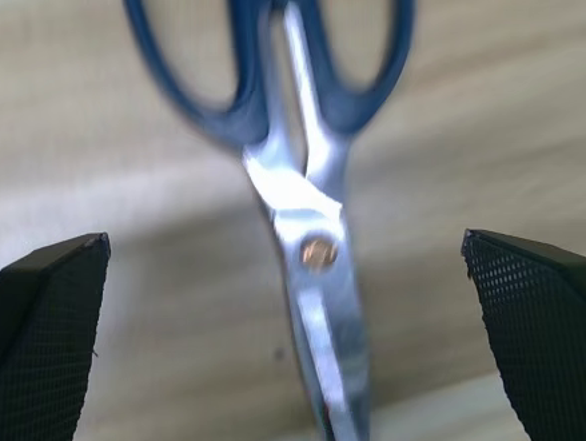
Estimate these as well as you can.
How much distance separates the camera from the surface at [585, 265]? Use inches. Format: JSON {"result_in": 3.3}
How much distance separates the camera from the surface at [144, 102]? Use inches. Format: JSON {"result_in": 5.5}
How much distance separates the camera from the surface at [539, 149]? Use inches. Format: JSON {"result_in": 6.2}
